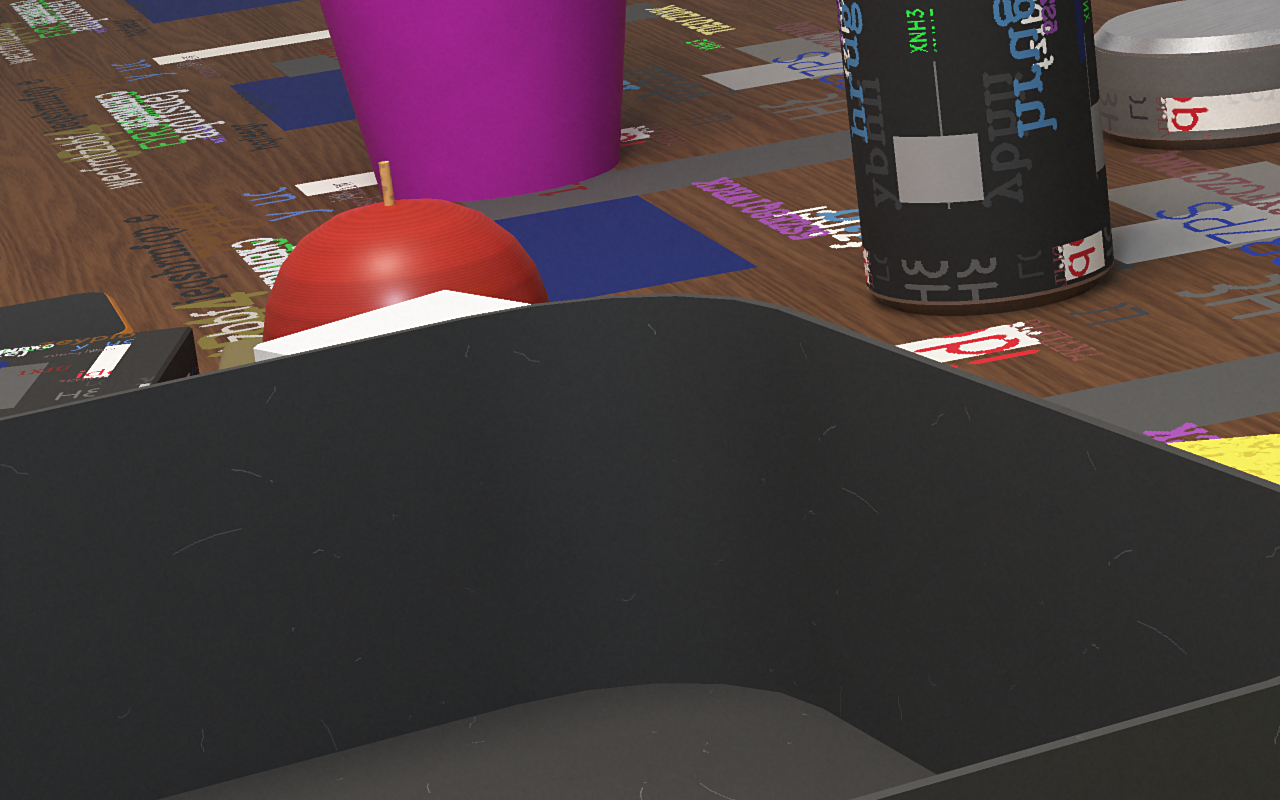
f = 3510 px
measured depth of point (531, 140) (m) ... 1.139
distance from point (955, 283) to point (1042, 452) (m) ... 0.376
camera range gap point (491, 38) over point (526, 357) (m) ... 0.484
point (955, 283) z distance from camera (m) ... 0.907
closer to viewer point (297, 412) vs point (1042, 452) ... point (1042, 452)
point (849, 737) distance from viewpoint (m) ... 0.615
